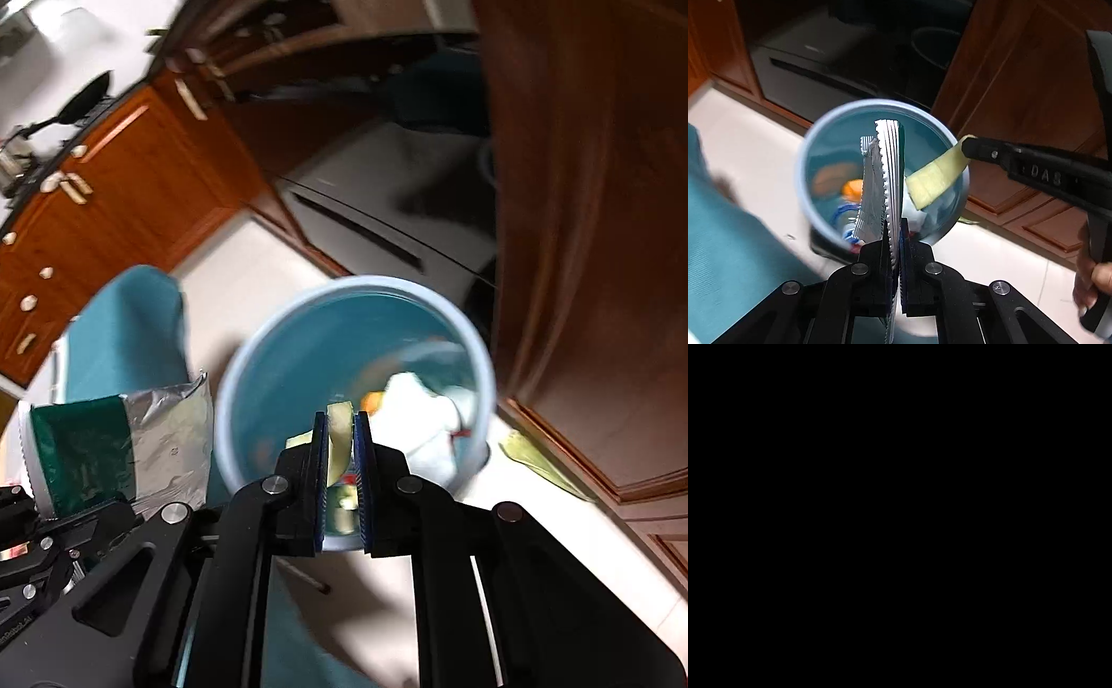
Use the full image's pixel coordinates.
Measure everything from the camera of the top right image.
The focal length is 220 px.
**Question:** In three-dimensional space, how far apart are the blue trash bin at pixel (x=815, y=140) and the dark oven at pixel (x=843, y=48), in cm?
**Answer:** 22.1cm

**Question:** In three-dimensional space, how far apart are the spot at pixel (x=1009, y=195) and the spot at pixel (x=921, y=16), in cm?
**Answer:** 47.0cm

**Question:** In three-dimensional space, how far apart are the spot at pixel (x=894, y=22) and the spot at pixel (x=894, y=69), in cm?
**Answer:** 9.7cm

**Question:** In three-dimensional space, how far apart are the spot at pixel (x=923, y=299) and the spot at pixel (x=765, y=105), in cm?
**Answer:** 86.6cm

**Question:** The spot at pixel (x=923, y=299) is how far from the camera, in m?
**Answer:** 0.065m

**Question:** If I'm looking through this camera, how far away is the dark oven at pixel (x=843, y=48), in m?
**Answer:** 0.374m

